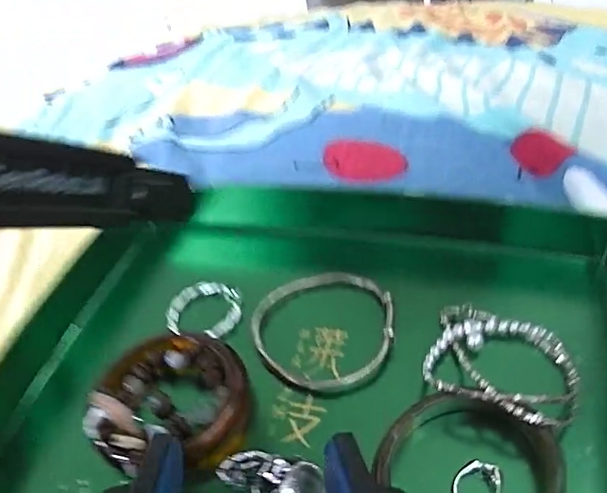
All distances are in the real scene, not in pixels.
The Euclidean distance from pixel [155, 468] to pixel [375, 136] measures 327 millimeters.
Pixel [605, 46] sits 585 millimeters from the camera.
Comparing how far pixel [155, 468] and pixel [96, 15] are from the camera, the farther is pixel [96, 15].
